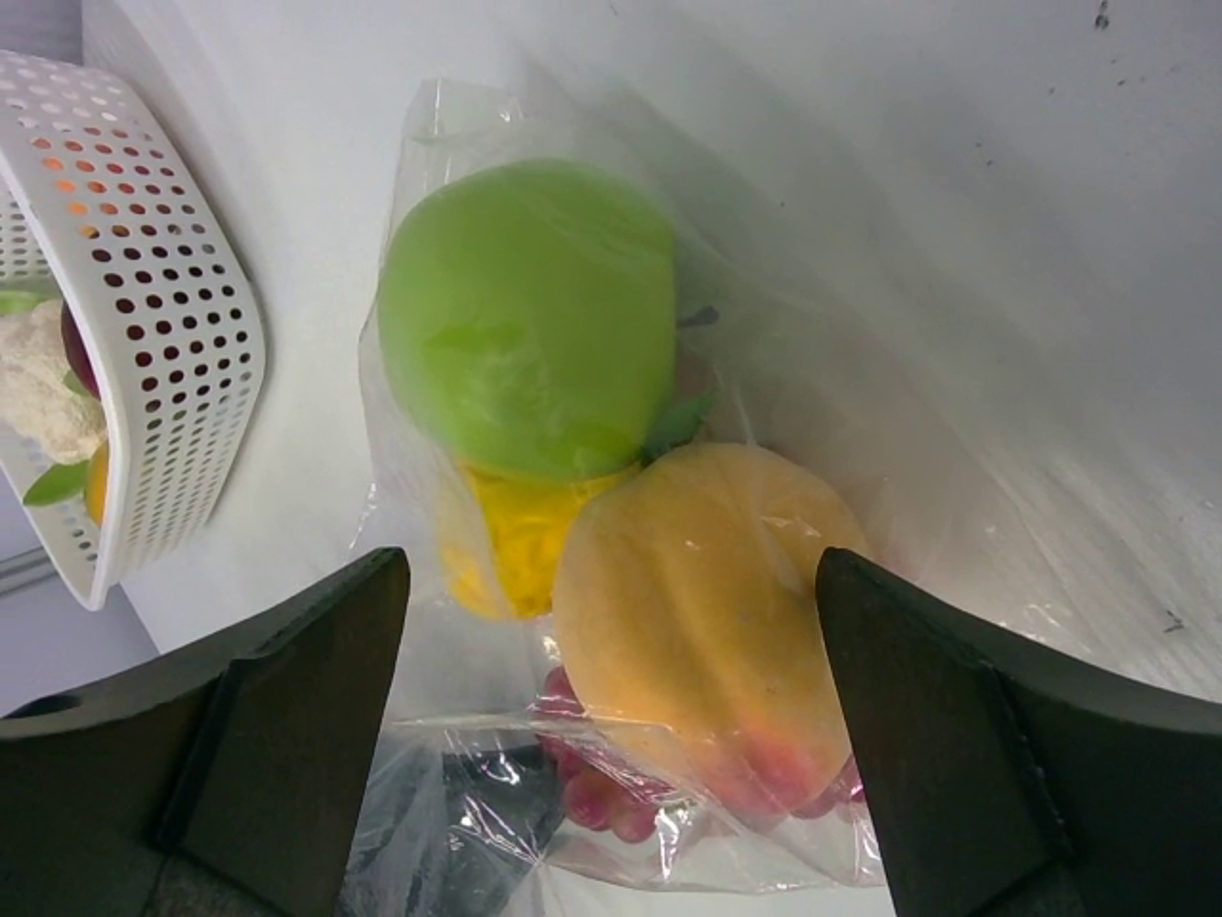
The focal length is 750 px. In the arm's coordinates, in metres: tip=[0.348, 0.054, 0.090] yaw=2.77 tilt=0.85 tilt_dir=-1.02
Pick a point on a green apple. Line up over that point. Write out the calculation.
Green apple: pixel (527, 287)
Where the gripper would land: (649, 541)
Offset right in the picture ≈ -0.034 m
Offset up in the picture ≈ 0.049 m
Picture right, in the arm's axes = (cos(yaw), sin(yaw)) = (cos(2.77), sin(2.77)) = (-0.932, 0.363)
Picture up, in the arm's axes = (-sin(yaw), cos(yaw)) = (-0.363, -0.932)
Move = offset right * picture right + offset up * picture up = -0.034 * (-0.932, 0.363) + 0.049 * (-0.363, -0.932) = (0.014, -0.058) m
Goal = tip + move = (0.348, 0.054) + (0.014, -0.058) = (0.362, -0.004) m
Distance to move = sqrt(0.014^2 + (-0.058)^2) = 0.060 m
Lined up before moving (within 0.02 m)? 0.060 >= 0.02, so no
